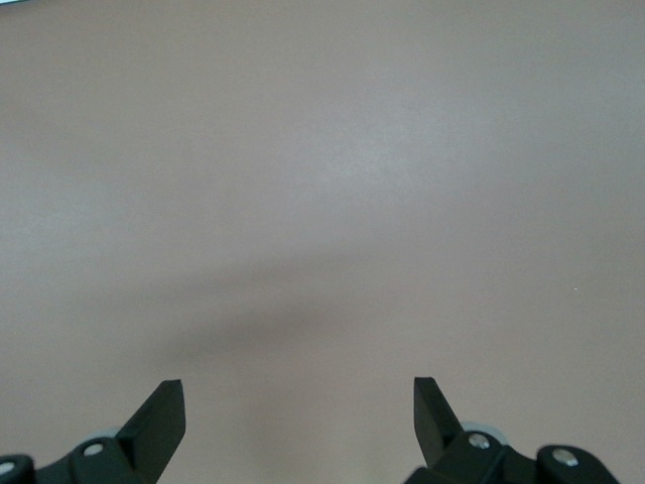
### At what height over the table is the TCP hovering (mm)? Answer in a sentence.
I'd estimate 462 mm.

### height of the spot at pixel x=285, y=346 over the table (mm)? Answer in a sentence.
Its height is 0 mm.

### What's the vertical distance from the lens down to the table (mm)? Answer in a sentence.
It's 619 mm up.

